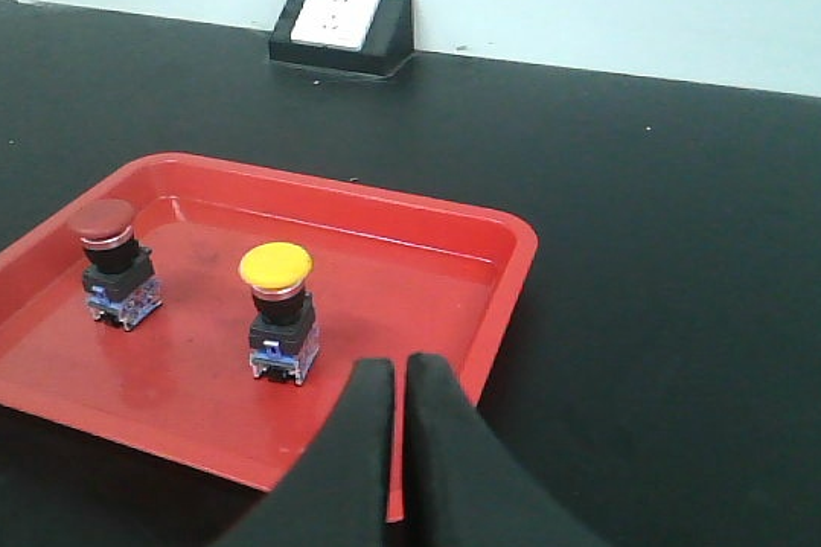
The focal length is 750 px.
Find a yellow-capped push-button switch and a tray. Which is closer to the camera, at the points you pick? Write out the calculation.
Yellow-capped push-button switch: pixel (271, 267), depth ≈ 40.7 cm
Tray: pixel (418, 271), depth ≈ 52.7 cm
Compare the depths: 40.7 < 52.7
Closer to the camera: yellow-capped push-button switch
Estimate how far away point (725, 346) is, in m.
0.461
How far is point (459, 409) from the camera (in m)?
0.098
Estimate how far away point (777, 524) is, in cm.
35.9
